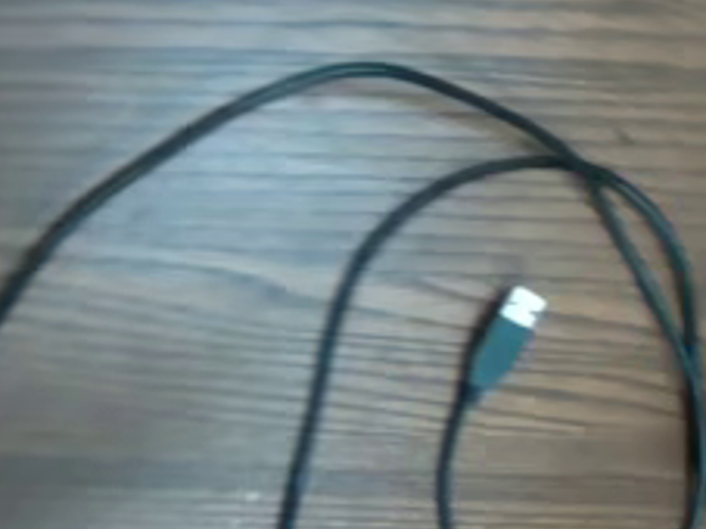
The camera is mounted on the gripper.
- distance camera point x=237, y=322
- Somewhere near 36.0cm.
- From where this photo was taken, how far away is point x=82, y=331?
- Close to 34.7cm.
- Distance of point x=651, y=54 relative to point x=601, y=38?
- ~2.3cm
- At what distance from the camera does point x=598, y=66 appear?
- 39.4cm or so.
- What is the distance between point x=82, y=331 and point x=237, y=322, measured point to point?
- Approximately 5.1cm.
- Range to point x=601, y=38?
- It's about 39.4cm away.
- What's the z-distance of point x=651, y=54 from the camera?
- Maybe 40.0cm.
